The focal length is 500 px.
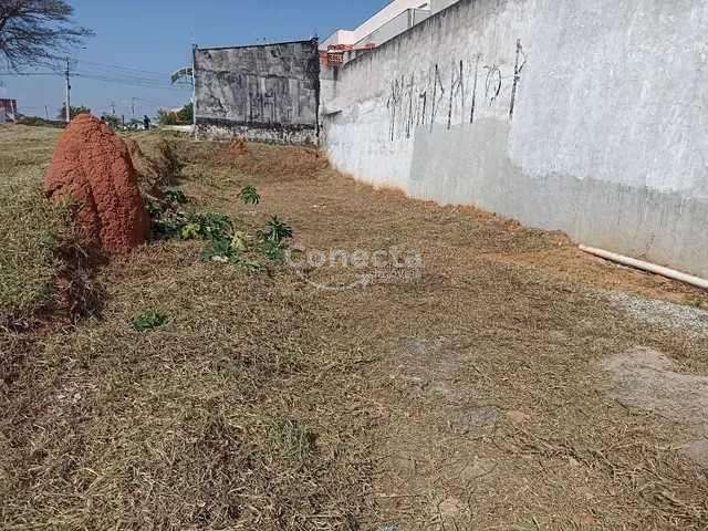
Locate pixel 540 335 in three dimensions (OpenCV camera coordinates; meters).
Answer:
(1.17, 0.44, 3.14)

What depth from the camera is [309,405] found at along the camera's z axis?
229 cm

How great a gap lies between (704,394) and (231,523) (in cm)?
232

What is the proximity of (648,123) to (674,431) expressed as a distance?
317 cm

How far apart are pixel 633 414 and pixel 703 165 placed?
8.66 feet

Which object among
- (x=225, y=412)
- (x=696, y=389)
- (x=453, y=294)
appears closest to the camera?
(x=225, y=412)

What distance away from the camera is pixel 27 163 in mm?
6895

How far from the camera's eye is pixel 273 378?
2465 millimetres

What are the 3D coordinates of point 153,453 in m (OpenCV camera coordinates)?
(-0.73, 0.68, 1.83)

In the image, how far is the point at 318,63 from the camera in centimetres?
1747

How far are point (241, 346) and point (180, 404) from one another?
1.93ft

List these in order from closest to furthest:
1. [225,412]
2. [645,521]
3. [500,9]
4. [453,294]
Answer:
[645,521], [225,412], [453,294], [500,9]

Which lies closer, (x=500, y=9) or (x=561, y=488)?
(x=561, y=488)

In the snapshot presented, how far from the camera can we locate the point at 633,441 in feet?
6.85

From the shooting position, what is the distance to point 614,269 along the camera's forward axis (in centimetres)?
456

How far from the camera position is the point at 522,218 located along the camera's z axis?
6.02 m

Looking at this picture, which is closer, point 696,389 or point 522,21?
point 696,389

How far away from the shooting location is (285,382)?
2.46m

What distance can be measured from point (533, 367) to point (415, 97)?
24.3 feet

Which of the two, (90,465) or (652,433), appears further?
(652,433)

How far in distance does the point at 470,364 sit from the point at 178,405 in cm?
153

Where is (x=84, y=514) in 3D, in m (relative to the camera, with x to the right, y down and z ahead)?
(-0.85, 0.79, 1.59)

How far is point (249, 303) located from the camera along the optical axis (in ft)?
10.7
